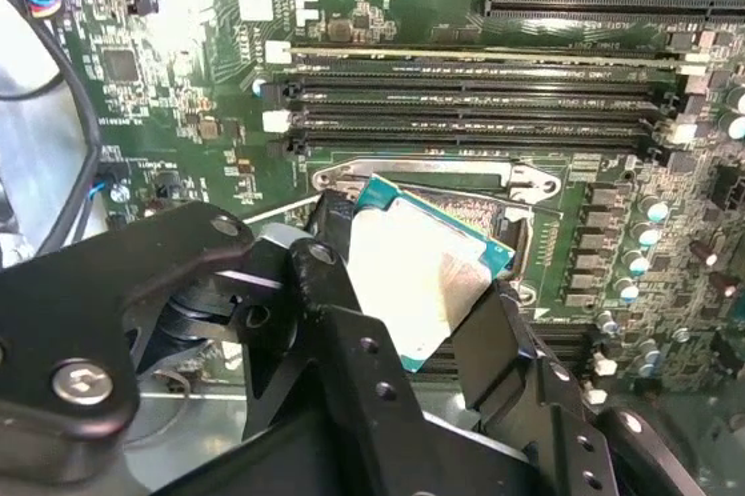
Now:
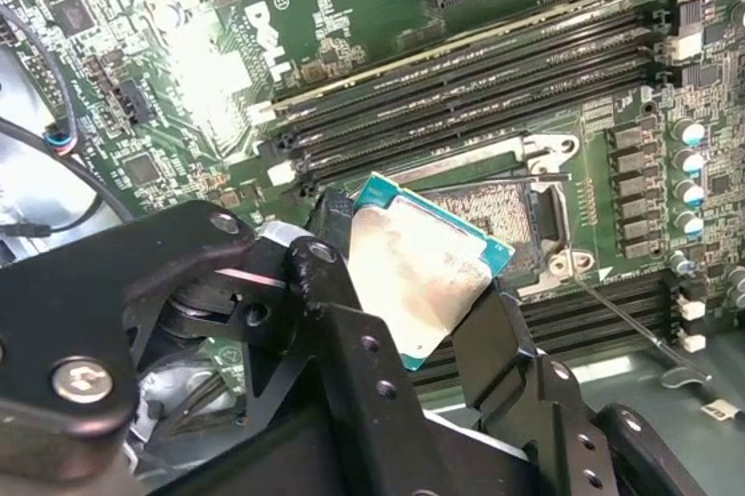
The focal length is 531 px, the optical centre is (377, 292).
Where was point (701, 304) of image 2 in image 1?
[614, 364]
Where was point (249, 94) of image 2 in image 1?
[267, 28]
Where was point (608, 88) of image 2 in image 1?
[602, 146]
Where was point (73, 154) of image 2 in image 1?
[47, 20]
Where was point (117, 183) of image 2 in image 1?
[87, 70]
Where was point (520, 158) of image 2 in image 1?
[504, 183]
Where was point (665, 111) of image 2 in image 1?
[640, 183]
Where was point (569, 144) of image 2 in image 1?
[551, 185]
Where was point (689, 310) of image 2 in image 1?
[603, 366]
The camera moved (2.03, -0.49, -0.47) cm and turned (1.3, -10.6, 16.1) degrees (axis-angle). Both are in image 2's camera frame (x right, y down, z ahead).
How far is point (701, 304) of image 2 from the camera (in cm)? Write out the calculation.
Same point in image 1: (614, 364)
Lens distortion: small
With the camera's turn undone = (614, 364) rotated by (-1.3, 10.6, -16.1) degrees = (758, 294)
Shift in x = 758 - 701 = 57 px
Pixels from centre = 758 - 377 = 381 px
Depth = (focal length * move right - pixels from centre * move ahead) / shift = (531 * 2.03 - 381 * (-0.47)) / 57 = (1077.93 - (-179.07)) / 57 = 1257 / 57 = 22.1 cm
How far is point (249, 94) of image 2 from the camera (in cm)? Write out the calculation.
Same point in image 1: (267, 28)
Lens distortion: small
With the camera's turn undone = (267, 28) rotated by (-1.3, 10.6, -16.1) degrees = (302, 76)
Shift in x = 302 - 249 = 53 px
Pixels from centre = 302 - 377 = -75 px
Depth = (focal length * move right - pixels from centre * move ahead) / shift = (531 * 2.03 - (-75) * (-0.47)) / 53 = (1077.93 - 35.25) / 53 = 1042.68 / 53 = 19.7 cm
